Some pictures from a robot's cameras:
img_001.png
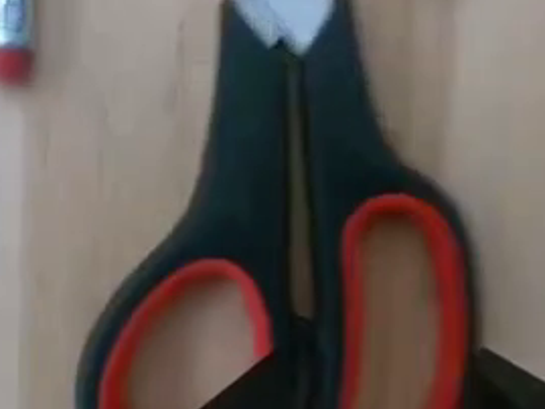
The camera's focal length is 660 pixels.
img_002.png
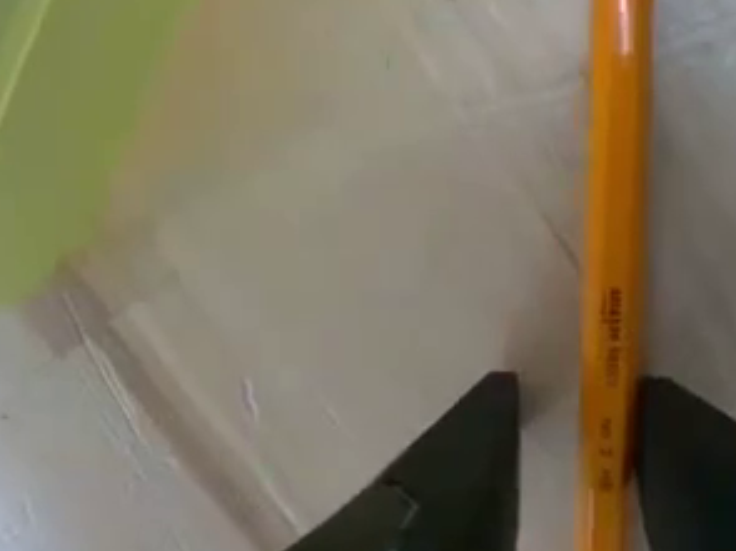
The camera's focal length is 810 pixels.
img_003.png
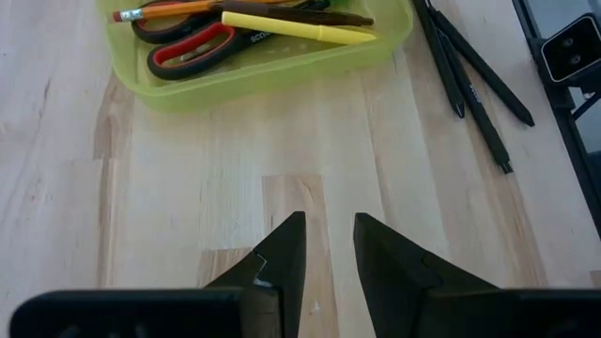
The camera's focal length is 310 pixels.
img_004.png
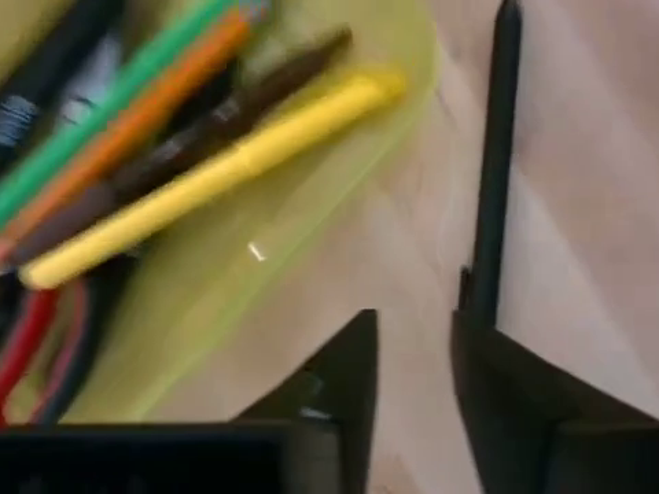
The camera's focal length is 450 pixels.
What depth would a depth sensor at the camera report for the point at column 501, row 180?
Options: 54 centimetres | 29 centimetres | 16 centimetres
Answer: 16 centimetres
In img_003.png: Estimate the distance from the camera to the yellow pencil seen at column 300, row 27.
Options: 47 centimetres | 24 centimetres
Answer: 24 centimetres
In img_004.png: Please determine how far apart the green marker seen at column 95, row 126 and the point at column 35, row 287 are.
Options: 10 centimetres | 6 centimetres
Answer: 6 centimetres
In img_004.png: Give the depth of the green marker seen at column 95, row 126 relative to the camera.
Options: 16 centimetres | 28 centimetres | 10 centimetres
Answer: 16 centimetres
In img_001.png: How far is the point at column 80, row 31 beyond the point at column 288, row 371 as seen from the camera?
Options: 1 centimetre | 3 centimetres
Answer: 3 centimetres
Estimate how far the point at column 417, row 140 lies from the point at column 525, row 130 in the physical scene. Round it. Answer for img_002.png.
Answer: 1 centimetre.
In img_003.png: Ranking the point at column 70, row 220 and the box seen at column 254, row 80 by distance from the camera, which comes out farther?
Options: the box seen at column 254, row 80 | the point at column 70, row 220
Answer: the box seen at column 254, row 80
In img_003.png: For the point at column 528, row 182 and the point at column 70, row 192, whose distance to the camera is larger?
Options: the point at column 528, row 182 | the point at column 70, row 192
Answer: the point at column 528, row 182
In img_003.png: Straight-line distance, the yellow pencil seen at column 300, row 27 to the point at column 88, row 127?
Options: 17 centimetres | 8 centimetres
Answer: 17 centimetres
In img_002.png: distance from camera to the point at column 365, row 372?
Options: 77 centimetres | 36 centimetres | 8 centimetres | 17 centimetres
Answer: 8 centimetres
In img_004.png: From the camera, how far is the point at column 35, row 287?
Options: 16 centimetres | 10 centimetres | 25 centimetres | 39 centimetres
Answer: 16 centimetres
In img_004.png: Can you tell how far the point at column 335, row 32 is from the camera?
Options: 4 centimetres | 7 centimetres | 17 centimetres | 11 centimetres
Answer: 17 centimetres
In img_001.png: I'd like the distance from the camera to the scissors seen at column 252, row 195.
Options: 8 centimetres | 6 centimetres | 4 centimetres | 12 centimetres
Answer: 12 centimetres
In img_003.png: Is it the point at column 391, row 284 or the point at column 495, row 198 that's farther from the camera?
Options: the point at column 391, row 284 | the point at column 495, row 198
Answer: the point at column 495, row 198
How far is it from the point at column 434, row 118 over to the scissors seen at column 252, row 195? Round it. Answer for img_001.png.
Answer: 4 centimetres.
